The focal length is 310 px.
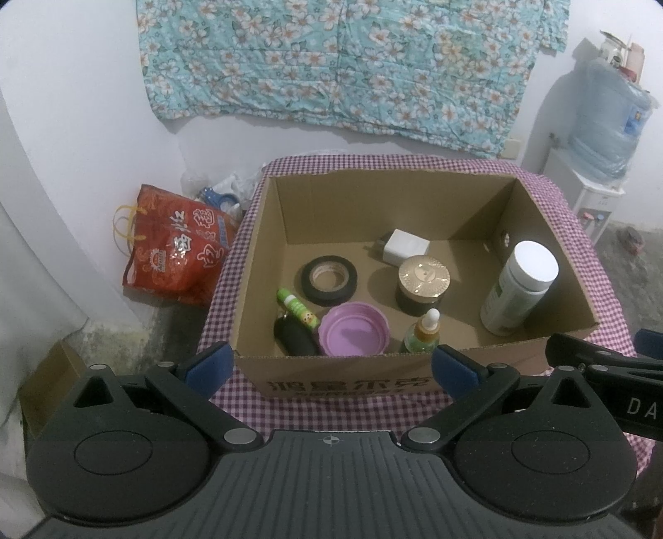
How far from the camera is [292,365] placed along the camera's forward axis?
0.680ft

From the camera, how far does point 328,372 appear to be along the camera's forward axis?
8.69 inches

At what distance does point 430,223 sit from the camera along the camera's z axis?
0.38 m

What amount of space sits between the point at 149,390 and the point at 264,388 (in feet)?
0.62

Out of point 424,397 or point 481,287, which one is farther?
point 481,287

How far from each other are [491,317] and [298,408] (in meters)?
0.22

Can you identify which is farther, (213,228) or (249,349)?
(213,228)

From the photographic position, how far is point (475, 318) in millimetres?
326

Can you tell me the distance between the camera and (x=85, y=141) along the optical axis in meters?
0.53

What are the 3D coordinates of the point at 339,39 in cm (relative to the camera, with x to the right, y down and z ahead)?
(2.2, -65.1, 69.9)

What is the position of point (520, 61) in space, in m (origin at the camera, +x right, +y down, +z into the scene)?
(0.586, -0.652, 0.670)

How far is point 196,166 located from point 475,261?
1.03 metres

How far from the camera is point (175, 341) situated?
2.696 ft

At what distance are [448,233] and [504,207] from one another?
0.282 feet

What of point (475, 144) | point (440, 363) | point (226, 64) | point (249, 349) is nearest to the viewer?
point (440, 363)

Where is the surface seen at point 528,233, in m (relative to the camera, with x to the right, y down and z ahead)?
(0.224, -0.044, 0.305)

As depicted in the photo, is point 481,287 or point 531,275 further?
point 481,287

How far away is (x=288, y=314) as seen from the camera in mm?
333

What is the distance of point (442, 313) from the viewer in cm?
33.5

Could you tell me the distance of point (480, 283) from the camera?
1.174ft

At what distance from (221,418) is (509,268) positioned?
10.68 inches

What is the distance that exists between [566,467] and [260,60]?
99.9cm

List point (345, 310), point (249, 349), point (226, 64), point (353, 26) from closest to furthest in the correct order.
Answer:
point (249, 349)
point (345, 310)
point (353, 26)
point (226, 64)
